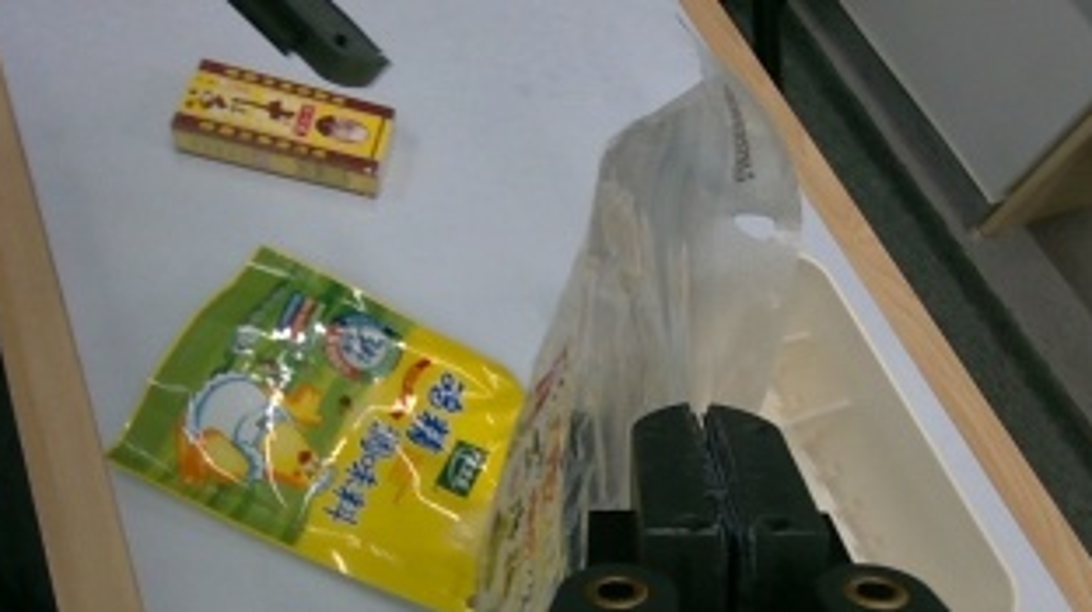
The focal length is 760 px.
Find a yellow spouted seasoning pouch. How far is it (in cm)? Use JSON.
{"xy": [320, 424], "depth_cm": 40.1}
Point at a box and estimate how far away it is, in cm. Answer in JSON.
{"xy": [253, 120], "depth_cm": 46.3}
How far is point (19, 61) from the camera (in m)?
0.465
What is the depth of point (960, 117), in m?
1.515
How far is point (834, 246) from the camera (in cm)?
58.2
